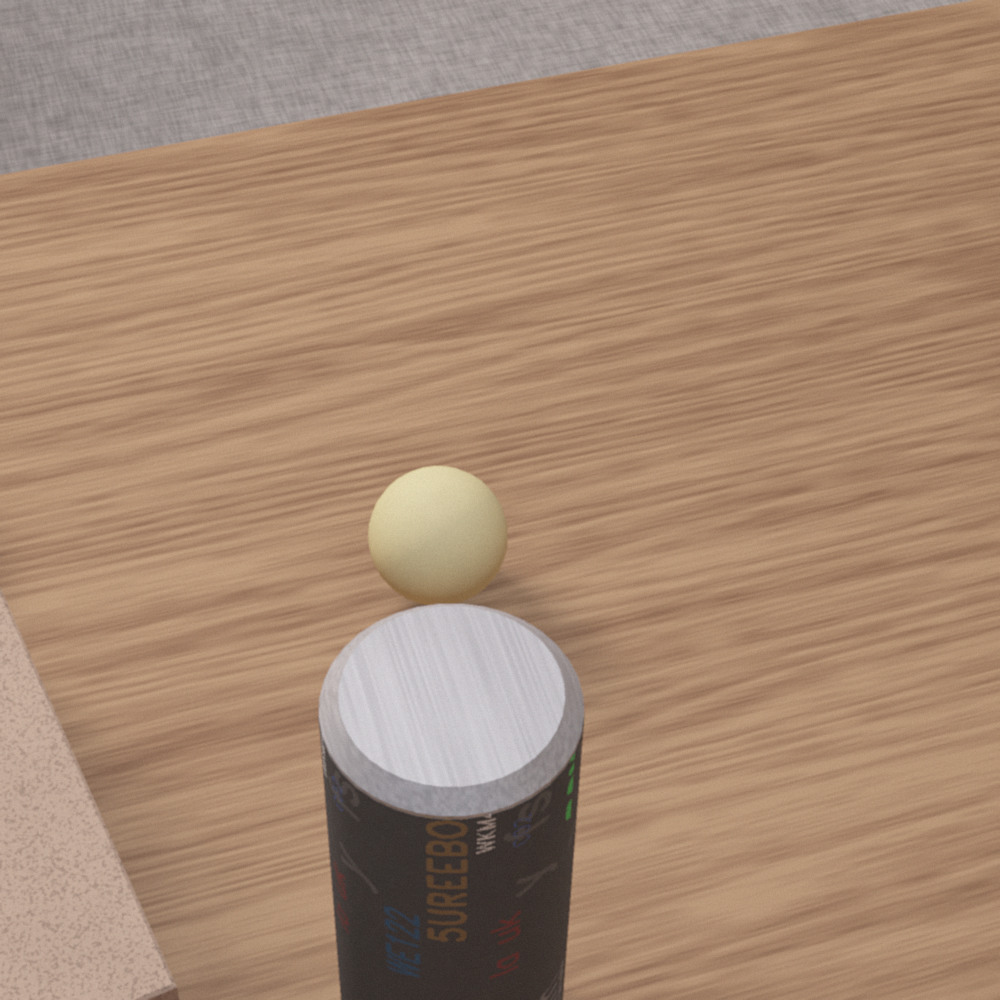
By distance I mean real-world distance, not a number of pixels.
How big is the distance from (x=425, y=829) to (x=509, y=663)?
0.038m

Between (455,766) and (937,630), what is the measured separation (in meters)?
0.240

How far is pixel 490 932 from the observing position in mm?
433

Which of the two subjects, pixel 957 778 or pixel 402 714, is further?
pixel 957 778

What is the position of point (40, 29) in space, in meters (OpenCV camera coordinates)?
(-0.482, -0.493, 2.190)

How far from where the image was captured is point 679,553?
2.031 feet

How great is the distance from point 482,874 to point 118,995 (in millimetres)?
86

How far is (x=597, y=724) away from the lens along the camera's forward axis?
1.890 ft

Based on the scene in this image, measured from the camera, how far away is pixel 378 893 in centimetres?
42.7

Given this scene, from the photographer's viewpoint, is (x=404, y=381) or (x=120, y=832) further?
(x=404, y=381)

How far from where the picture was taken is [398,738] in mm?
407

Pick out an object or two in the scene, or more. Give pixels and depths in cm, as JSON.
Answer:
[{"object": "can", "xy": [451, 806], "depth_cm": 39.9}]

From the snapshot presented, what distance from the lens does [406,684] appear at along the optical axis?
416 mm

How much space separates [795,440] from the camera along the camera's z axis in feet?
2.139

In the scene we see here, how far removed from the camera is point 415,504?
57.9 centimetres

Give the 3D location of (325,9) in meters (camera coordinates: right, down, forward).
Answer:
(-0.186, -0.522, 2.223)

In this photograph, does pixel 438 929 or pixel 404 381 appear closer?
pixel 438 929

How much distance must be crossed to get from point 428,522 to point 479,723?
17.2cm
